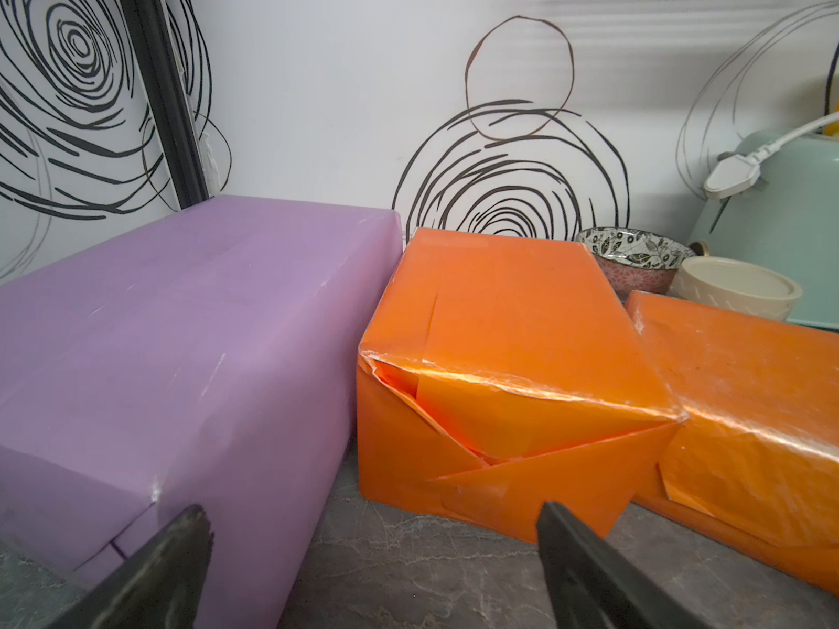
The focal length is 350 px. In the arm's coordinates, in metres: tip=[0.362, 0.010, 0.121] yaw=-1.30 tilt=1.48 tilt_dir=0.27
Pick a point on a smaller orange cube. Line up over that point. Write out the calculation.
Smaller orange cube: at (754, 392)
Where the gripper would land: (371, 517)
Error right in the image ≈ 0.207 m
Error up in the image ≈ 0.088 m
Image right, in the arm's axes = (cos(yaw), sin(yaw)) = (cos(-1.30), sin(-1.30)) = (0.267, -0.964)
Image up, in the arm's axes = (-sin(yaw), cos(yaw)) = (0.964, 0.267)
Move = error right × image right + error up × image up = 0.207 × (0.267, -0.964) + 0.088 × (0.964, 0.267) = (0.140, -0.176) m
Goal = tip + move = (0.362, 0.010) + (0.140, -0.176) = (0.502, -0.166) m
Length of the move = √(0.140² + (-0.176)²) = 0.225 m
Lined up already (within 0.02 m)? 0.225 ≥ 0.02, so no
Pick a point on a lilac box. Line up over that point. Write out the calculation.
Lilac box: at (143, 355)
Where the gripper would land: (371, 517)
Error right in the image ≈ -0.086 m
Error up in the image ≈ 0.052 m
Image right, in the arm's axes = (cos(yaw), sin(yaw)) = (cos(-1.30), sin(-1.30)) = (0.267, -0.964)
Image up, in the arm's axes = (-sin(yaw), cos(yaw)) = (0.964, 0.267)
Move = error right × image right + error up × image up = -0.086 × (0.267, -0.964) + 0.052 × (0.964, 0.267) = (0.027, 0.097) m
Goal = tip + move = (0.362, 0.010) + (0.027, 0.097) = (0.389, 0.107) m
Length of the move = √(0.027² + 0.097²) = 0.101 m
Lined up already (within 0.02 m)? 0.101 ≥ 0.02, so no
